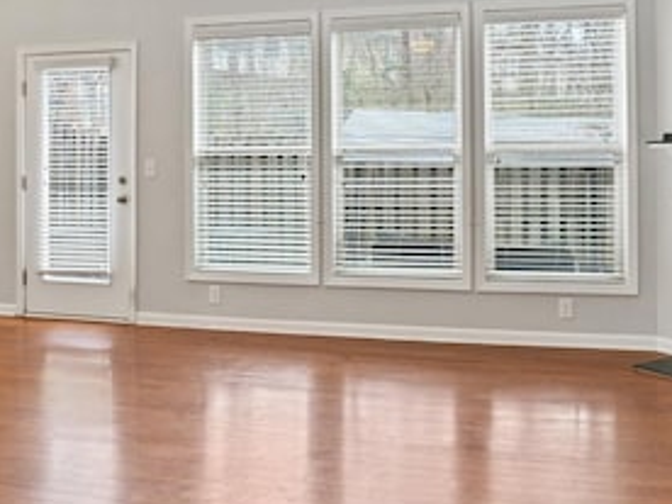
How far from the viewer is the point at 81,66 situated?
216 inches

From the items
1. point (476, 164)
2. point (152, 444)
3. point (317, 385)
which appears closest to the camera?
point (152, 444)

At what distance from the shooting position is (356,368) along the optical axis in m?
4.45

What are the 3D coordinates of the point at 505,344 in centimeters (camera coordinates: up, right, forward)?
(-58, 110, 499)

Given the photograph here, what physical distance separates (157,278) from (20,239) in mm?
1201

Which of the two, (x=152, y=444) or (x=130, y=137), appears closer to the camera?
(x=152, y=444)

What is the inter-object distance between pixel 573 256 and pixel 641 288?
0.45 m

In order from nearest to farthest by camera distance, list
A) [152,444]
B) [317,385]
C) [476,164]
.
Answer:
[152,444], [317,385], [476,164]

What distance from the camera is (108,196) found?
18.2ft

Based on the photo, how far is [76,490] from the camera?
9.19 feet

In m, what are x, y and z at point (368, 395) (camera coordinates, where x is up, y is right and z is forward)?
(-0.73, 0.16, 3.96)

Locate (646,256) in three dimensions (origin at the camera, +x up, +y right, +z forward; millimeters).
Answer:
(-12, 1973, 4822)

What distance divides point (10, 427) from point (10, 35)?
3.49 m

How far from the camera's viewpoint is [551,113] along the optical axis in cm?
482

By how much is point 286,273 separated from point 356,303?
0.54m

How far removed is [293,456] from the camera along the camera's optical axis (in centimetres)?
316

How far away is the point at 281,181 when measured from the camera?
17.1 feet

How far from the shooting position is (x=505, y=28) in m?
4.80

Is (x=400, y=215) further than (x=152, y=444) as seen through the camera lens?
Yes

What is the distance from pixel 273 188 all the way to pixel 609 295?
92.3 inches

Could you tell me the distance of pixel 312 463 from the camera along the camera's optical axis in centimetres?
308

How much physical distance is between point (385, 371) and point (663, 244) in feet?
6.41

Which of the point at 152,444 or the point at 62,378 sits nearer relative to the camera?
the point at 152,444
